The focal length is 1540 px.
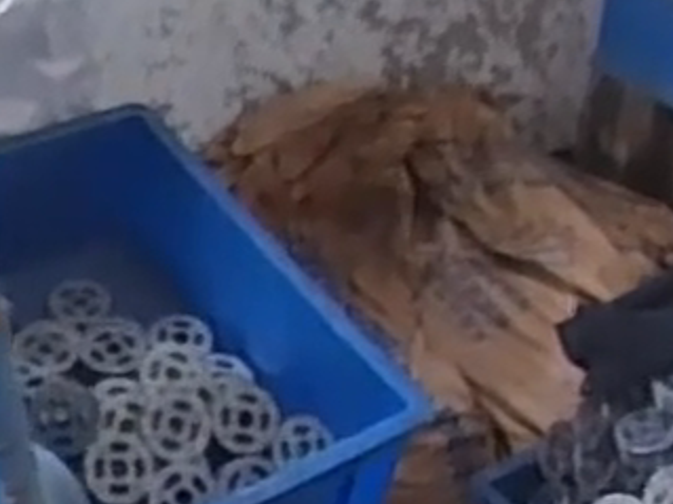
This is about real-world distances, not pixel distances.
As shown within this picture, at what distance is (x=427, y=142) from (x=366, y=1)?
0.173 m

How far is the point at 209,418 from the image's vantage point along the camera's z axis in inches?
46.42

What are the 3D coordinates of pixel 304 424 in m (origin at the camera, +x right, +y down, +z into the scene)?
(-0.024, 0.133, 1.190)

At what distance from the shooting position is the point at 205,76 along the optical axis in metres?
1.484

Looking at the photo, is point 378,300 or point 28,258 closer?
point 28,258

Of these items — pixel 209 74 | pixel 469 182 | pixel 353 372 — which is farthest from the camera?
pixel 469 182

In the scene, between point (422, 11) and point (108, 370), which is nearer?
point (108, 370)

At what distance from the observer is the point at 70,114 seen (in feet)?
4.275

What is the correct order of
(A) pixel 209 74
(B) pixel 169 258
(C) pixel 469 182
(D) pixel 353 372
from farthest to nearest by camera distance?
(C) pixel 469 182
(A) pixel 209 74
(B) pixel 169 258
(D) pixel 353 372

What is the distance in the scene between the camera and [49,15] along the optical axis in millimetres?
1184

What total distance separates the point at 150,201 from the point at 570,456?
0.418m

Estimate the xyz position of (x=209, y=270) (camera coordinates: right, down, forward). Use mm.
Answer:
(-103, 15, 1257)

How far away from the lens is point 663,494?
1.239 meters

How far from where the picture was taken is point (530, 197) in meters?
1.643

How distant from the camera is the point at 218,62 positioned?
1.489 meters

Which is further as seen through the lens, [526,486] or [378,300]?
[378,300]

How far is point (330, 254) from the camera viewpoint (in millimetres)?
1620

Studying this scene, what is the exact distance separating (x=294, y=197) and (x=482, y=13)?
0.329 metres

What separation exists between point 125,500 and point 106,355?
0.143 m

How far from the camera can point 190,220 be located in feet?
4.094

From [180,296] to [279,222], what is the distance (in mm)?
299

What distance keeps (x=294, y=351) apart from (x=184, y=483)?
14.1 cm

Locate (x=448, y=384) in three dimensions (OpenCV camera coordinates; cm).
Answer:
(11.1, 13.2, 153.0)
